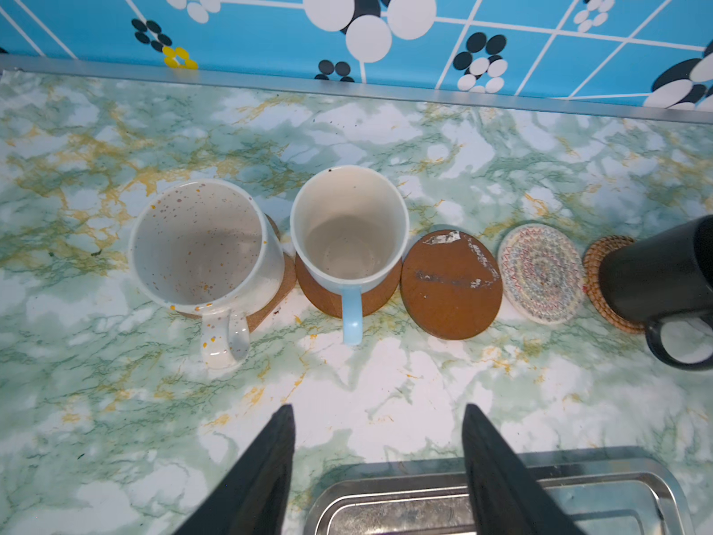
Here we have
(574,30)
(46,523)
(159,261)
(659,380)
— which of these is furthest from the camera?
(574,30)

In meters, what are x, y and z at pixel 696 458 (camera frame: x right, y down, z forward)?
(0.341, 0.180, 0.287)

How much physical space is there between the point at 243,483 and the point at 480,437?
57 millimetres

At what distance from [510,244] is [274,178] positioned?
0.28 m

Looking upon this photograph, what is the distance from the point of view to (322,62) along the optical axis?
14.93 inches

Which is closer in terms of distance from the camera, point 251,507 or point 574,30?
point 251,507

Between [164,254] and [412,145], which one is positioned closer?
[164,254]

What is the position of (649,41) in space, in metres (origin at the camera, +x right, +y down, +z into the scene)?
(0.368, -0.265, 0.332)

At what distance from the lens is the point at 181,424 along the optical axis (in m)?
0.28

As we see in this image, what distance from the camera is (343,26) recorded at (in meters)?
0.34

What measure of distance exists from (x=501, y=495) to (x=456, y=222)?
0.30m

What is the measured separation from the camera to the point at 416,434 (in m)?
0.28

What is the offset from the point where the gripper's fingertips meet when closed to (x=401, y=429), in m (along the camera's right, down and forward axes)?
(0.037, 0.095, 0.188)

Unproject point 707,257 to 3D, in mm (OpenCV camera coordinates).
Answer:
(348, -9, 271)

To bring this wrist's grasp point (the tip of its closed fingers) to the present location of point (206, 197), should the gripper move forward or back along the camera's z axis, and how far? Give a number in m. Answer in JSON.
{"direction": "forward", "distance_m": 0.142}

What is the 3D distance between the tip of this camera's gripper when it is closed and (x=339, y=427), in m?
0.21

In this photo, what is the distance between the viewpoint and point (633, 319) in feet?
0.99

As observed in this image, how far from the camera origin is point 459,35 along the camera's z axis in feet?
1.11

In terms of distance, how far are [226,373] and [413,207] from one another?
0.25m

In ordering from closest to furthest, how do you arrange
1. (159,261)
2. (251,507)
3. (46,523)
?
(251,507) < (159,261) < (46,523)

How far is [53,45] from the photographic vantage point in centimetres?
37.3

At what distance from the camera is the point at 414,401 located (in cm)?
29.1

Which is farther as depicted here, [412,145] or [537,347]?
[412,145]

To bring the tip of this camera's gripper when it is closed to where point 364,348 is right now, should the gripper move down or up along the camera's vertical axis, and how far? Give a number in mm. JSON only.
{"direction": "down", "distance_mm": 29}

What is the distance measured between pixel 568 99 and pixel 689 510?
0.47 m

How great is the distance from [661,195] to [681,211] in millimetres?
30

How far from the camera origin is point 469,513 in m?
0.27
